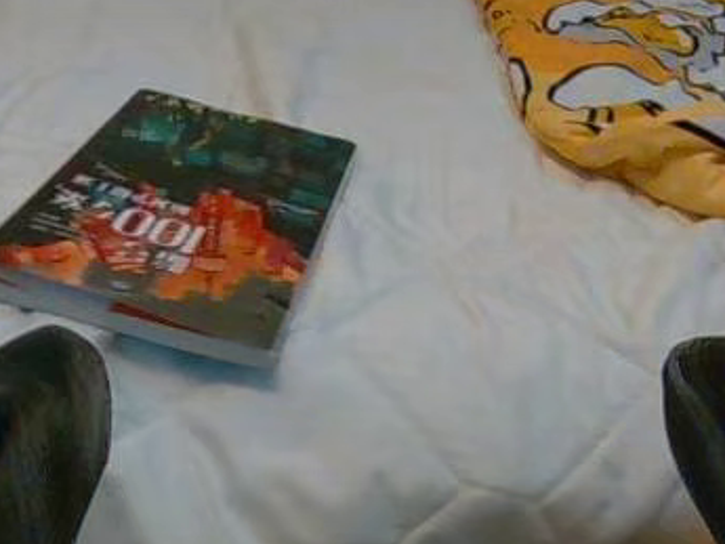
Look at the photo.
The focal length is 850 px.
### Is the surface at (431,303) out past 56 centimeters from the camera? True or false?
False.

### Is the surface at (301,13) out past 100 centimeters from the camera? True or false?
False.

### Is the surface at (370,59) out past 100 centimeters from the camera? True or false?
False.

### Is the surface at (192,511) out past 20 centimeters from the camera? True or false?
True.

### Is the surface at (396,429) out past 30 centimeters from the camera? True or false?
True.

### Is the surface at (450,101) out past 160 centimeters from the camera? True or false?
False.

